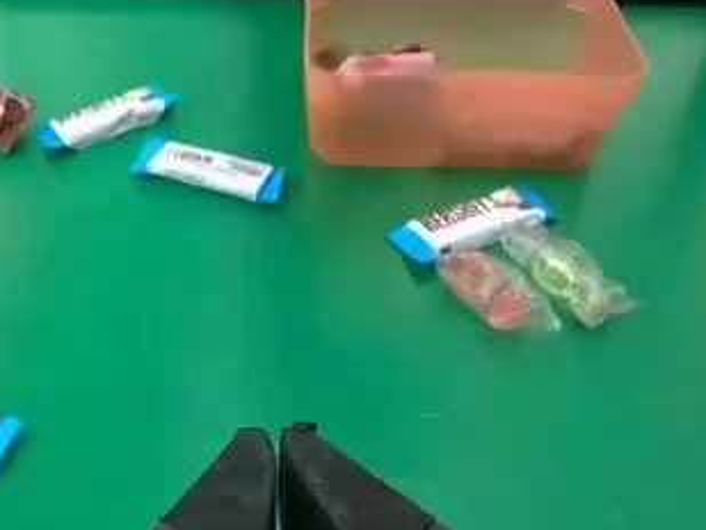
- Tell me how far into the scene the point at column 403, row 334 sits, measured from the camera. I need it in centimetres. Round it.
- approx. 38 cm
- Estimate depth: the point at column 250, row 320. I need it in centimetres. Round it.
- approx. 37 cm
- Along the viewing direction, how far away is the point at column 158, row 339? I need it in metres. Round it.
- approx. 0.36 m
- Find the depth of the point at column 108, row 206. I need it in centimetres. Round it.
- approx. 42 cm
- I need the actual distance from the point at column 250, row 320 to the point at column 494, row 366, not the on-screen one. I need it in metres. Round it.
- approx. 0.12 m
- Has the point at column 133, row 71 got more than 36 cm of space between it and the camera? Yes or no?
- yes
